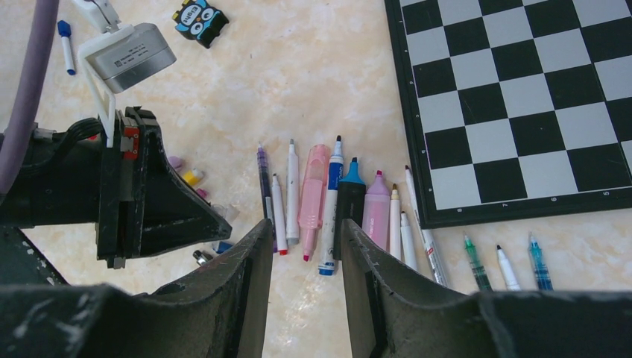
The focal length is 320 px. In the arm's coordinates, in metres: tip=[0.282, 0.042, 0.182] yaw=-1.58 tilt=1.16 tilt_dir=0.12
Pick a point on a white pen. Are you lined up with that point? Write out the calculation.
White pen: at (293, 233)
Where the gripper would land if it went straight down: (359, 250)
Error right in the picture ~ -0.063 m
Error up in the picture ~ 0.017 m
Picture right, in the arm's axes = (cos(yaw), sin(yaw)) = (cos(-1.58), sin(-1.58)) = (-0.009, -1.000)
Picture up, in the arm's axes = (-sin(yaw), cos(yaw)) = (1.000, -0.009)
Move = error right * picture right + error up * picture up = -0.063 * (-0.009, -1.000) + 0.017 * (1.000, -0.009) = (0.018, 0.063) m
Goal = tip + move = (0.282, 0.042) + (0.018, 0.063) = (0.300, 0.105) m
Length of the move = sqrt(0.018**2 + 0.063**2) = 0.066 m
Lined up (within 0.02 m)? 0.066 >= 0.02, so no
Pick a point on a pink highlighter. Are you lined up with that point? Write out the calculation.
Pink highlighter: at (314, 180)
Where the gripper would land if it went straight down: (359, 250)
Error right in the picture ~ -0.040 m
Error up in the picture ~ 0.069 m
Picture right, in the arm's axes = (cos(yaw), sin(yaw)) = (cos(-1.58), sin(-1.58)) = (-0.009, -1.000)
Picture up, in the arm's axes = (-sin(yaw), cos(yaw)) = (1.000, -0.009)
Move = error right * picture right + error up * picture up = -0.040 * (-0.009, -1.000) + 0.069 * (1.000, -0.009) = (0.069, 0.039) m
Goal = tip + move = (0.282, 0.042) + (0.069, 0.039) = (0.351, 0.081) m
Length of the move = sqrt(0.069**2 + 0.039**2) = 0.079 m
Lined up (within 0.02 m)? 0.079 >= 0.02, so no
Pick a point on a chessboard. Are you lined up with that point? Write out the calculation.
Chessboard: at (514, 66)
Where the gripper would land if it went straight down: (359, 250)
Error right in the picture ~ 0.150 m
Error up in the picture ~ 0.157 m
Picture right, in the arm's axes = (cos(yaw), sin(yaw)) = (cos(-1.58), sin(-1.58)) = (-0.009, -1.000)
Picture up, in the arm's axes = (-sin(yaw), cos(yaw)) = (1.000, -0.009)
Move = error right * picture right + error up * picture up = 0.150 * (-0.009, -1.000) + 0.157 * (1.000, -0.009) = (0.156, -0.151) m
Goal = tip + move = (0.282, 0.042) + (0.156, -0.151) = (0.438, -0.109) m
Length of the move = sqrt(0.156**2 + (-0.151)**2) = 0.217 m
Lined up (within 0.02 m)? 0.217 >= 0.02, so no
